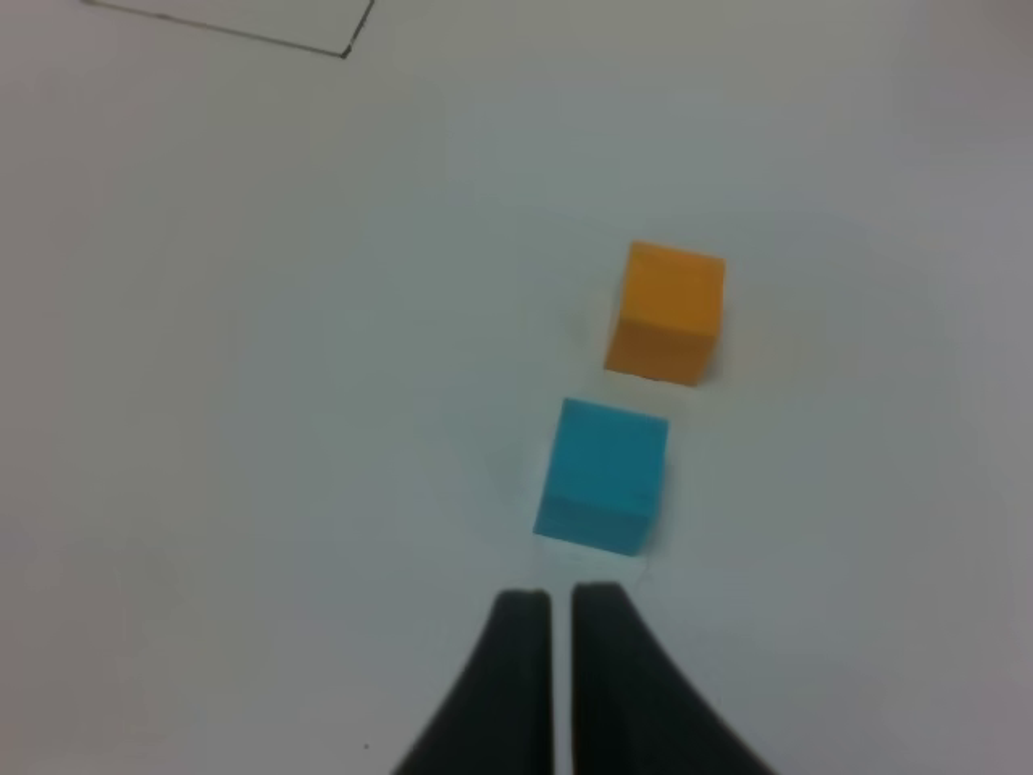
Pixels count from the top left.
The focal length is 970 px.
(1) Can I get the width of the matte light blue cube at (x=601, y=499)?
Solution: From the image, the width of the matte light blue cube at (x=601, y=499) is estimated at 0.040 metres.
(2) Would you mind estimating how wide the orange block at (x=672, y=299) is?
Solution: The span of the orange block at (x=672, y=299) from edge to edge is 0.040 metres.
